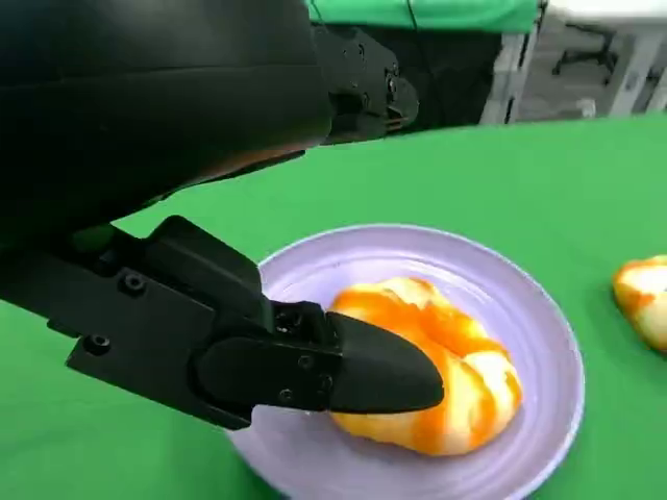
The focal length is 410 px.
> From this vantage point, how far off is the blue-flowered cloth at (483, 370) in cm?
No blue-flowered cloth in view, so I can't say.
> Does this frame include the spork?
No.
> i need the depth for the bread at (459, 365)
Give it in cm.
It's 19 centimetres away.
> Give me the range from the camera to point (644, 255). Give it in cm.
The camera is 30 centimetres from point (644, 255).
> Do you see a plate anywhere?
Yes.
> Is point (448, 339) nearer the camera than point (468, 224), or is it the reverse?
Pretty sure it's point (448, 339).
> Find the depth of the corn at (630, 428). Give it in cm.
I can't see the corn here.
